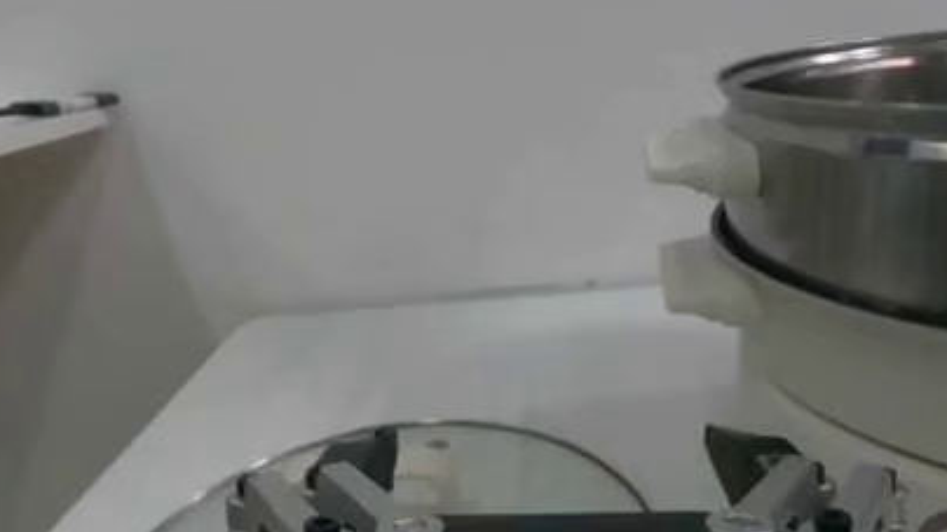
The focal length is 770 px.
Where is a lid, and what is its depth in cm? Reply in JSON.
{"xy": [477, 467], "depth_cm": 46.3}
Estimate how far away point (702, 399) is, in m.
0.517
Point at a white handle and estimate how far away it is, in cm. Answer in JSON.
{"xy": [702, 158], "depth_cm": 32.5}
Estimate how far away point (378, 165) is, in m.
0.700
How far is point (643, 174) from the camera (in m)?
0.689
